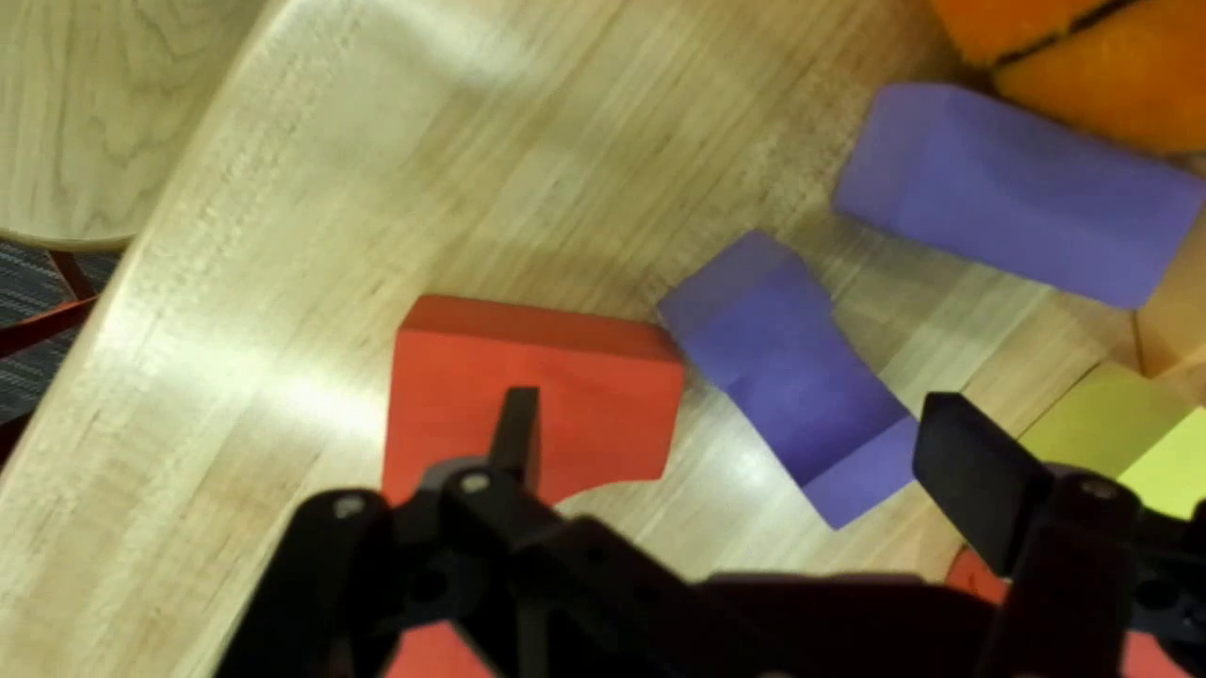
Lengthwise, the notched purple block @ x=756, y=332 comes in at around 3.2 inches.
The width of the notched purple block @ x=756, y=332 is 1.4 inches.
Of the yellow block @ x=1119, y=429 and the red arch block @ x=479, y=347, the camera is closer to the red arch block.
